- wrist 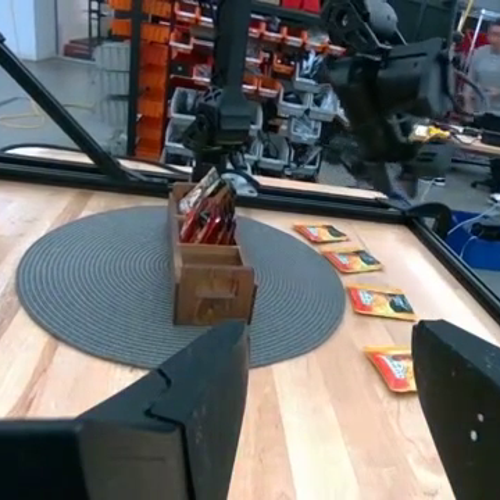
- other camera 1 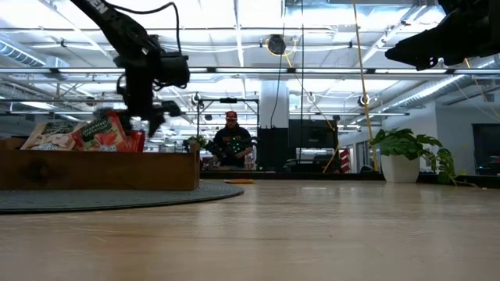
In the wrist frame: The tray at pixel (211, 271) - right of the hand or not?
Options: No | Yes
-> No
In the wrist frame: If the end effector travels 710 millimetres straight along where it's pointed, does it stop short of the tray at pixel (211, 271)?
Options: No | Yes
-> No
